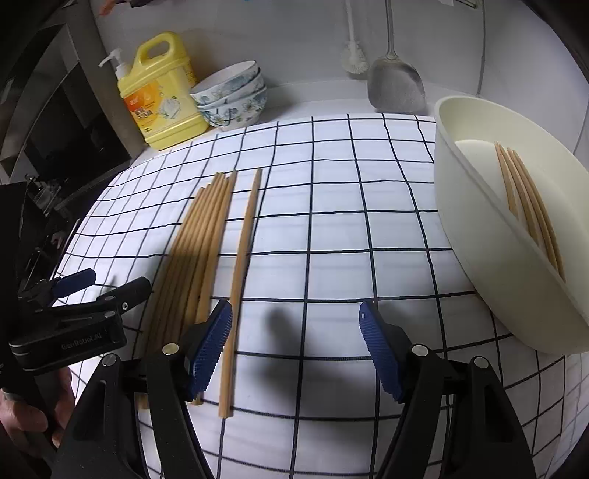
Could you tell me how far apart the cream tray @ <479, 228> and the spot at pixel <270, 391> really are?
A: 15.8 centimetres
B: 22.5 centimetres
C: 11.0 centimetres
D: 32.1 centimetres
A: 15.8 centimetres
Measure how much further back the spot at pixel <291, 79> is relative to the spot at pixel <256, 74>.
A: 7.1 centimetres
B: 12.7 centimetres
A: 7.1 centimetres
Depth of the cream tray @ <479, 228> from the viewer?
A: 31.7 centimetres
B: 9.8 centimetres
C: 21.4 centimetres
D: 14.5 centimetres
B: 9.8 centimetres
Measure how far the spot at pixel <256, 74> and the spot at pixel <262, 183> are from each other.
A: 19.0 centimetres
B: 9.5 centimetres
A: 19.0 centimetres
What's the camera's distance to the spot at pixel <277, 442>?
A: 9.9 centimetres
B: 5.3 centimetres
A: 9.9 centimetres
